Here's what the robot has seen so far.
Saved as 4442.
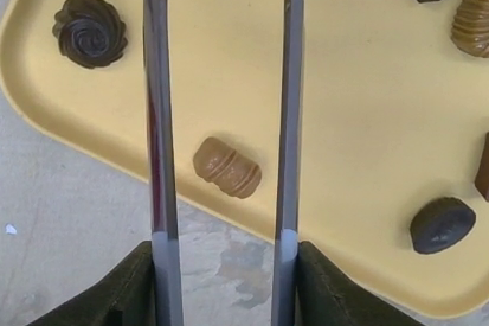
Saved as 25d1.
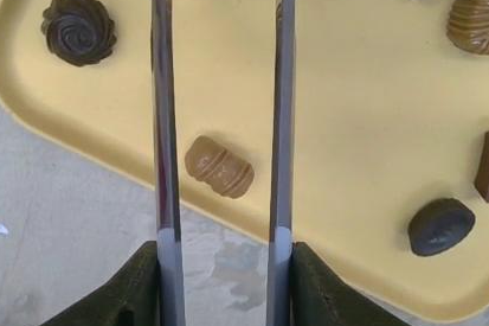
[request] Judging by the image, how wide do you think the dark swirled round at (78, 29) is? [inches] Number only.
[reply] 1.2
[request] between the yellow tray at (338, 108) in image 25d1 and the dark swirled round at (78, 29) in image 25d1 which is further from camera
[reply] yellow tray
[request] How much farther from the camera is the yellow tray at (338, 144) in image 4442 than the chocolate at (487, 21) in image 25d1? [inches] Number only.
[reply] 1.6
